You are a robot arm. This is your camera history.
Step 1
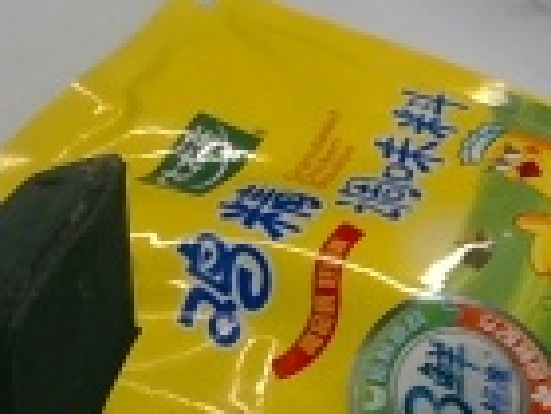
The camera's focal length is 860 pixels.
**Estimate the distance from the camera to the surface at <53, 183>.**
9.6 cm

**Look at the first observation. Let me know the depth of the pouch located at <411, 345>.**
17.7 cm

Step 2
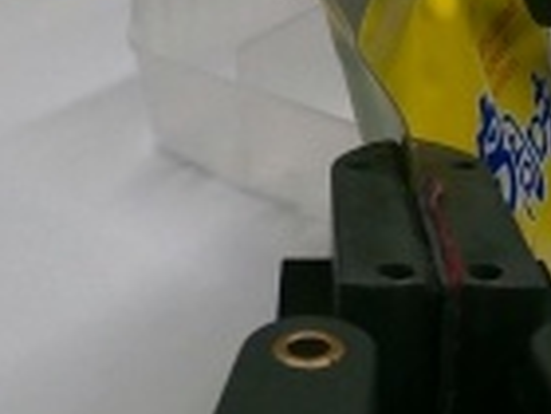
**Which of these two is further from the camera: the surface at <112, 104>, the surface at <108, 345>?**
The surface at <112, 104>

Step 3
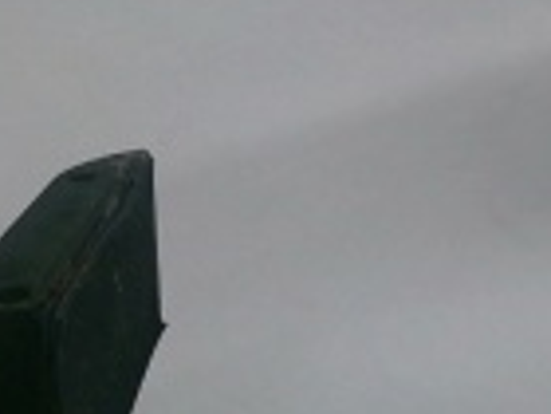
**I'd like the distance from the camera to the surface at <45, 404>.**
7.4 cm

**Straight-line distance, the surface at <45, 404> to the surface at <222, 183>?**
16.9 cm

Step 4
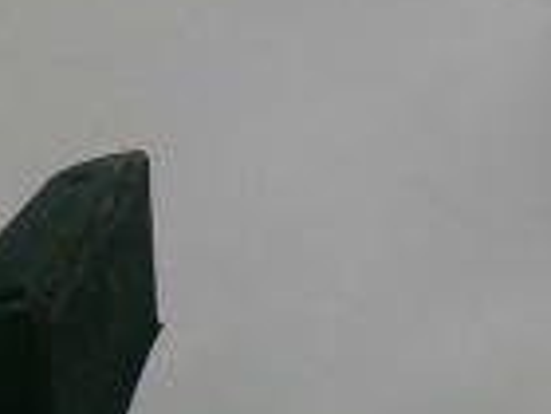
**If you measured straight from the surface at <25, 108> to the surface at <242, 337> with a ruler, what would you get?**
10.5 cm

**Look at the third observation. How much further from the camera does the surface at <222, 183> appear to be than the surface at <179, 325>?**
3.6 cm

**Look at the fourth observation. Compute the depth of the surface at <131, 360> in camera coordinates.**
9.3 cm

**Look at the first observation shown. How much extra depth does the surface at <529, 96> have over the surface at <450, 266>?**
5.4 cm

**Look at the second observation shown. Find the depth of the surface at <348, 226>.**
9.0 cm

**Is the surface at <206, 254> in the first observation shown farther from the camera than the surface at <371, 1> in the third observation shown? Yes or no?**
No

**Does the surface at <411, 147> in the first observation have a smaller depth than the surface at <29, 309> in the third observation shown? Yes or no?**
No

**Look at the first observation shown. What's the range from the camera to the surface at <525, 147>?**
21.9 cm

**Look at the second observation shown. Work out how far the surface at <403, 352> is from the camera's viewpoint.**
8.0 cm

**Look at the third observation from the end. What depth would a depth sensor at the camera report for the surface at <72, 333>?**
28.3 cm

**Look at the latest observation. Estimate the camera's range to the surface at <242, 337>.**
20.0 cm

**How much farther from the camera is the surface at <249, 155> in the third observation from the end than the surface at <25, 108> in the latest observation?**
7.7 cm

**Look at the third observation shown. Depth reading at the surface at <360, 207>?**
23.6 cm

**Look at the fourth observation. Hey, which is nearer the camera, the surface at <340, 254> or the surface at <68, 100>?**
The surface at <340, 254>

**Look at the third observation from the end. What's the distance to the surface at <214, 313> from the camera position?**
29.1 cm

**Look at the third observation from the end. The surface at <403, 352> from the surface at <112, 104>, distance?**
33.7 cm

